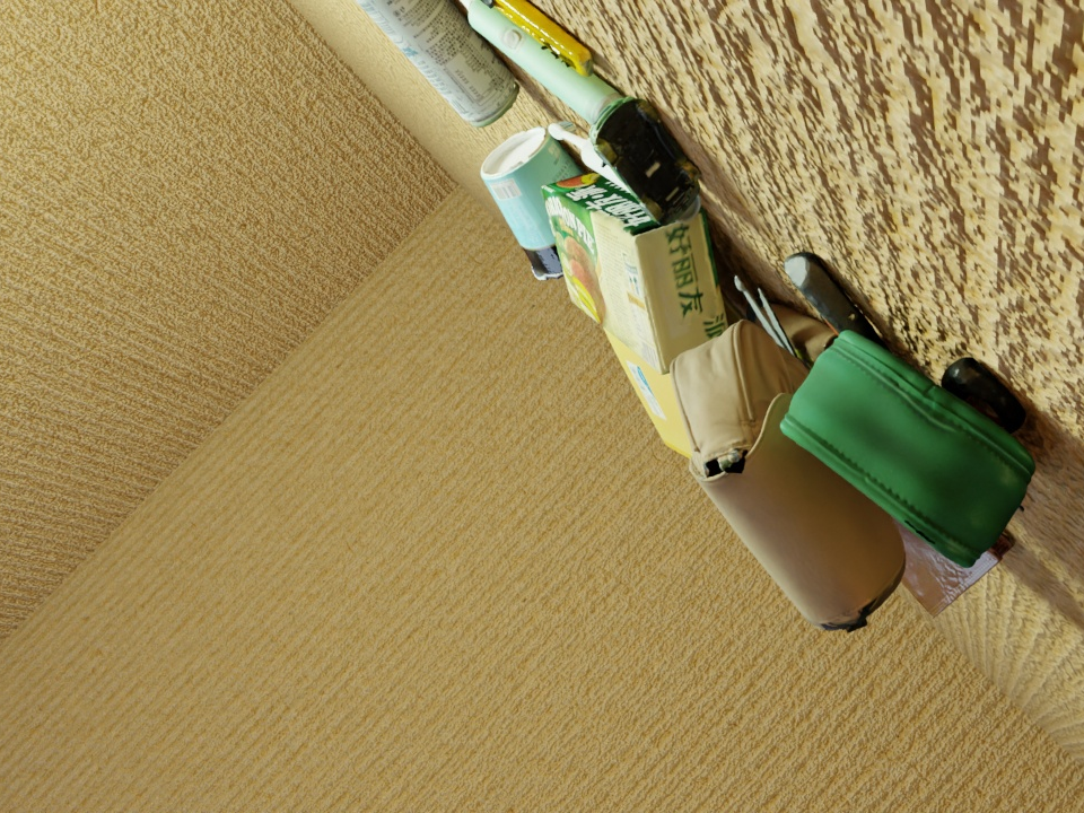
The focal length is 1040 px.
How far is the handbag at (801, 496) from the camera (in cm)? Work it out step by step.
Opposite edges: (704, 342), (864, 623)
True span across the view ≈ 21.3 cm
Span in the image = sqrt((864 - 704)^2 + (623 - 342)^2) = 323 px
Distance = focal length * true span / span in the image = 1040 * 21.3 / 323 = 68.6 cm
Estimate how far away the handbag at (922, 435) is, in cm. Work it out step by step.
Opposite edges: (810, 369), (1011, 518)
True span across the view ≈ 13.6 cm
Span in the image = sqrt((1011 - 810)^2 + (518 - 369)^2) = 250 px
Distance = focal length * true span / span in the image = 1040 * 13.6 / 250 = 56.6 cm
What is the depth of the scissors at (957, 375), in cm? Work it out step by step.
Opposite edges: (783, 265), (1024, 422)
True span across the view ≈ 17.1 cm
Span in the image = sqrt((1024 - 783)^2 + (422 - 265)^2) = 288 px
Distance = focal length * true span / span in the image = 1040 * 17.1 / 288 = 61.8 cm
